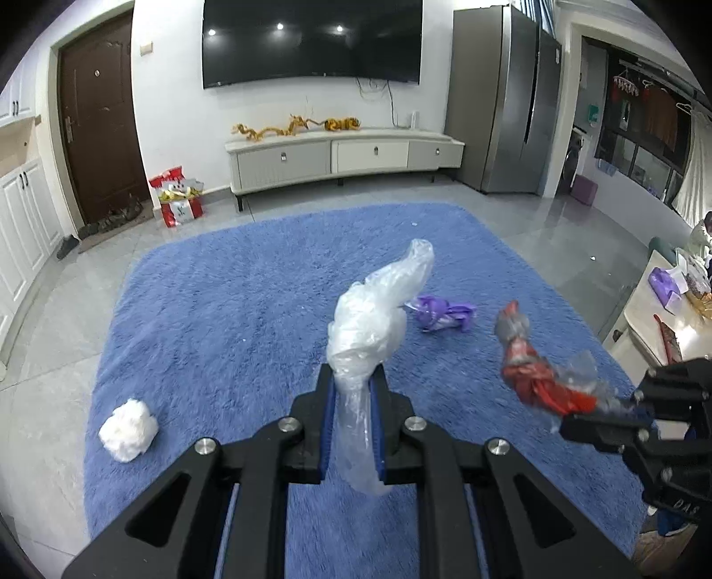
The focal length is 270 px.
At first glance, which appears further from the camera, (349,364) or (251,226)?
(251,226)

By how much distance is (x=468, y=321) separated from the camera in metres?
0.262

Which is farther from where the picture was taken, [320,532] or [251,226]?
[251,226]

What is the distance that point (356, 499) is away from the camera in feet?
0.495

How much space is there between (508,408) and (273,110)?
191.0 cm

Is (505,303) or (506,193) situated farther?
(506,193)

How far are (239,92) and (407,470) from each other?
191.6cm

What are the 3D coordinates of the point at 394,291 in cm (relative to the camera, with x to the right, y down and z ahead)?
(1.8, -0.4, 11.3)

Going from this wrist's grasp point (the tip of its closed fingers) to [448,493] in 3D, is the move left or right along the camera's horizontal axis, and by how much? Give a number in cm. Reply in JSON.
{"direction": "right", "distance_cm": 2.3}

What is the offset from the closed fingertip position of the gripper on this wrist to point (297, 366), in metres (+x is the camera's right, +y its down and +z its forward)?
(-0.048, 0.023, 0.100)

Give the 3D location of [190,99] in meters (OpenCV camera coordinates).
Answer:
(-0.990, -1.229, 1.114)

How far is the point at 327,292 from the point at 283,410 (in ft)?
0.463

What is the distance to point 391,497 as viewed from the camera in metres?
0.151

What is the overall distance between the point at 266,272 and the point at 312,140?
144.2cm

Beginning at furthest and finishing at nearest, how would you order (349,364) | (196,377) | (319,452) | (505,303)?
1. (505,303)
2. (196,377)
3. (349,364)
4. (319,452)

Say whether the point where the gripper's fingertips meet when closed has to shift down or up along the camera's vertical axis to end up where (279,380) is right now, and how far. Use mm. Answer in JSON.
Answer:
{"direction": "down", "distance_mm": 33}

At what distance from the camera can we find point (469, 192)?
1932 millimetres

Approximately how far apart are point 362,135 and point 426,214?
1.420 meters

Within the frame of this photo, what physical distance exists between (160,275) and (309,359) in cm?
26.2

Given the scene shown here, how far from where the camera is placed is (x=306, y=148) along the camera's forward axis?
144.6cm

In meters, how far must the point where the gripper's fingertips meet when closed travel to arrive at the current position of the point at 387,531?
0.121

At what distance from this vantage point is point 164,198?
50.96 inches

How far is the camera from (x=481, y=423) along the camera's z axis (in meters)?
0.191

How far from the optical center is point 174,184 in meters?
1.269

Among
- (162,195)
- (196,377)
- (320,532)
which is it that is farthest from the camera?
(162,195)

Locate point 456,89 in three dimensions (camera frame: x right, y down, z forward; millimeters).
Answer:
(877, -1776, 1667)

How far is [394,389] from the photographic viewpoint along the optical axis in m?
0.217
